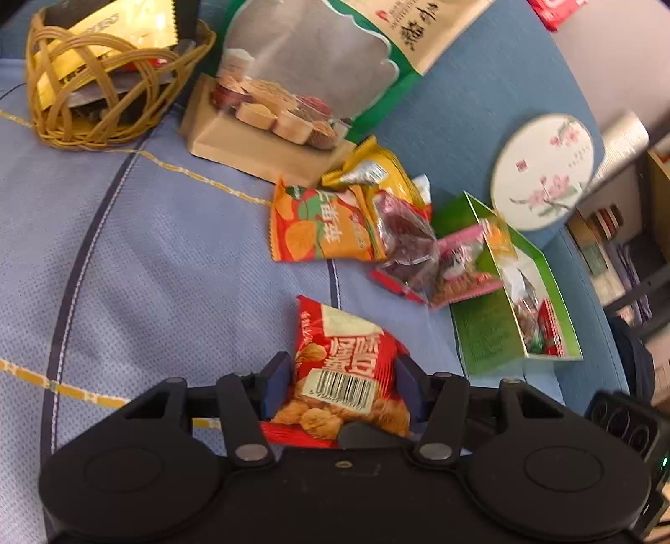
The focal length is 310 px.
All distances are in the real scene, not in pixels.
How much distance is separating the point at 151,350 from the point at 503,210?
451 millimetres

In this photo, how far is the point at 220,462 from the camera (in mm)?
55

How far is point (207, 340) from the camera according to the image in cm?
14.7

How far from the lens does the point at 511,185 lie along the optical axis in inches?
14.69

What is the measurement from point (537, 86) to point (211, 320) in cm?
44.6

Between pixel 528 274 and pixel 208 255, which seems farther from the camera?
pixel 528 274

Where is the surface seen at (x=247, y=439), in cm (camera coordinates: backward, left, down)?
(-6.4, 2.3, 3.6)

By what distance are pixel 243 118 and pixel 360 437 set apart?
21.0 centimetres

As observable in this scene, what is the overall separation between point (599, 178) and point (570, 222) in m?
0.151

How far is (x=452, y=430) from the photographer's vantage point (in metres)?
0.067

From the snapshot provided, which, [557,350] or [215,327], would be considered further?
[557,350]

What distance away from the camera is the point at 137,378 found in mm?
111

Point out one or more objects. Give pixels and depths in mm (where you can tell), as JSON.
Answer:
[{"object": "shelf", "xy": [628, 251]}, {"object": "round white fan", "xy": [542, 172], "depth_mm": 358}]

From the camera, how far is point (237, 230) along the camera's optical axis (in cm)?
19.5

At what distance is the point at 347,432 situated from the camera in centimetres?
12.9

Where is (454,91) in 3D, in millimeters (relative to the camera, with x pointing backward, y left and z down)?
(-275, -119, -211)

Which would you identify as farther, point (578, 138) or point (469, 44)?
point (578, 138)

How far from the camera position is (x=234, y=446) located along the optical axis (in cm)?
6.2
